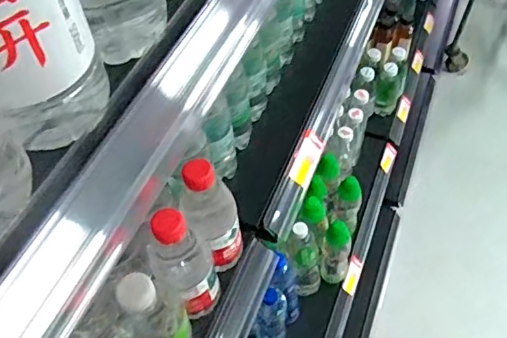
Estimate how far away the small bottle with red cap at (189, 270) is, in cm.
55.6
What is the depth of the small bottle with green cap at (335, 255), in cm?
117.8
